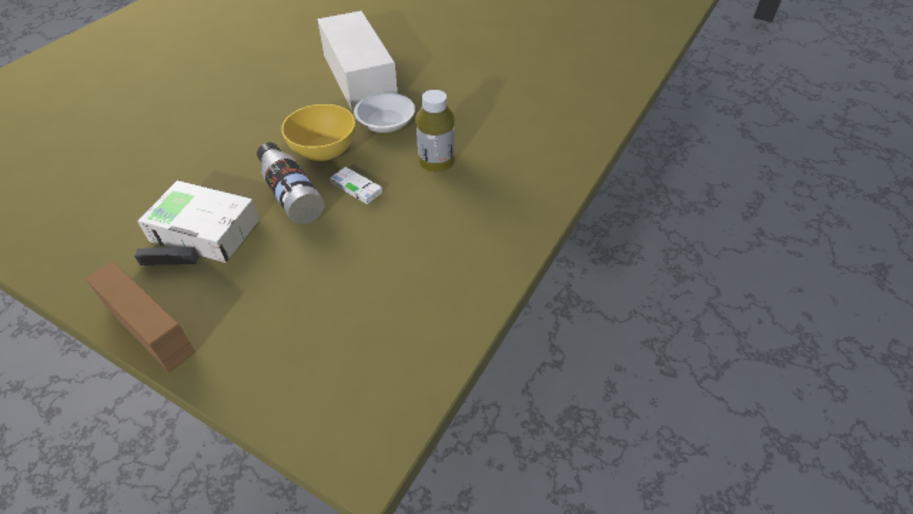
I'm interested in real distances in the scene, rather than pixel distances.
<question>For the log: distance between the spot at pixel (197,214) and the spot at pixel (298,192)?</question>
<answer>0.117 m.</answer>
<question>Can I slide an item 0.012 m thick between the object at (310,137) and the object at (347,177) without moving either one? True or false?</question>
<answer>True.</answer>
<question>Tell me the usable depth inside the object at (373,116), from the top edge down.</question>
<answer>0.018 m.</answer>
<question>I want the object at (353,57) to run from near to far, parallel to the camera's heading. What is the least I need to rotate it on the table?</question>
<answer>22 degrees.</answer>
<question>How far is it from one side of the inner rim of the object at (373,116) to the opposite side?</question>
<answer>0.077 m.</answer>
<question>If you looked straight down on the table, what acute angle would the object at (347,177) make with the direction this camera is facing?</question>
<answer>52 degrees.</answer>
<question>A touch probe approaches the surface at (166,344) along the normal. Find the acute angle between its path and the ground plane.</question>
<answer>0 degrees.</answer>
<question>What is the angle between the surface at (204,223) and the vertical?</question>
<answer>90 degrees.</answer>
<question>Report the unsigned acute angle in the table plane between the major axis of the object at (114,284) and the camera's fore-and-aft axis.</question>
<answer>49 degrees.</answer>
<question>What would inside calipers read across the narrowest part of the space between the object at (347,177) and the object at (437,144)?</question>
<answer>0.069 m.</answer>
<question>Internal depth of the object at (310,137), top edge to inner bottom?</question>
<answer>0.038 m.</answer>
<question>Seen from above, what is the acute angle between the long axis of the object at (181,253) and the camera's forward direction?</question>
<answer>88 degrees.</answer>
